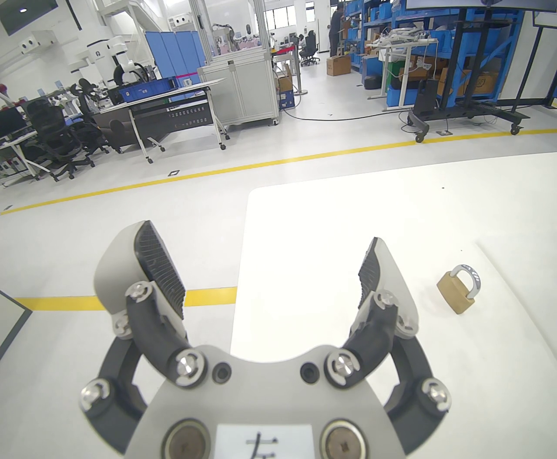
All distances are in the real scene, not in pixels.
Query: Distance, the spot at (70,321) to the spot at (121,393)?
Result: Best guess: 5.8 ft.
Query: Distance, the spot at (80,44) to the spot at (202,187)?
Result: Best guess: 12.6 ft.
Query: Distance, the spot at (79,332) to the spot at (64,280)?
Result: Best guess: 1.9 ft.
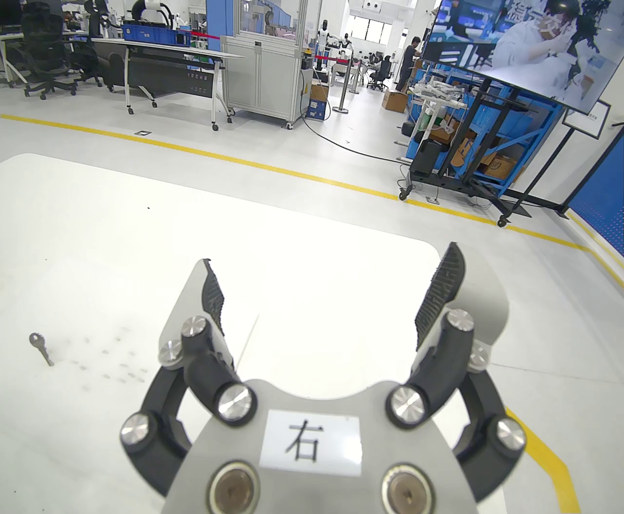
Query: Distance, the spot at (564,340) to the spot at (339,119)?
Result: Best guess: 13.3 ft.
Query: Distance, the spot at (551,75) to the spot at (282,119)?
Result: Best guess: 9.3 ft.
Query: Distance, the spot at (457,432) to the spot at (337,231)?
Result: Best guess: 1.1 ft.
